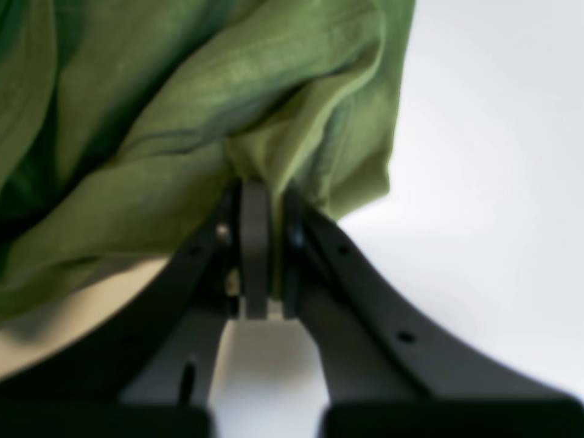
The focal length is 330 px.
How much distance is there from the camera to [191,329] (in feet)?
0.225

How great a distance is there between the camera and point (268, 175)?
109 millimetres

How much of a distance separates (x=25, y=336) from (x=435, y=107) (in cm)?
19.7

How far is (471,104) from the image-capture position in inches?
5.63

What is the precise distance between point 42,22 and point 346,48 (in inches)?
4.06

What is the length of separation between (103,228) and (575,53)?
19.9 centimetres

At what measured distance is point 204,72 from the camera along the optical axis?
0.108m

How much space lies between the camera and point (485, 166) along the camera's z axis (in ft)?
0.457

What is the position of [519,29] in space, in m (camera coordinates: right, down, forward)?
(0.096, -0.080, 0.146)

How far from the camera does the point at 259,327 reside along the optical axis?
137 millimetres

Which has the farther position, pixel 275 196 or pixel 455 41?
pixel 455 41

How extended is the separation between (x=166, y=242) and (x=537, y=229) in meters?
0.141

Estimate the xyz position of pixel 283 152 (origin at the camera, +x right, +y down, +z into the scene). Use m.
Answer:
(-0.003, -0.022, 0.109)

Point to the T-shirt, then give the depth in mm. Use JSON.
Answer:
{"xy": [172, 122], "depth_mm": 109}

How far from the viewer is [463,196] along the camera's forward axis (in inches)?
5.43

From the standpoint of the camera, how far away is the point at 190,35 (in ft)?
0.369
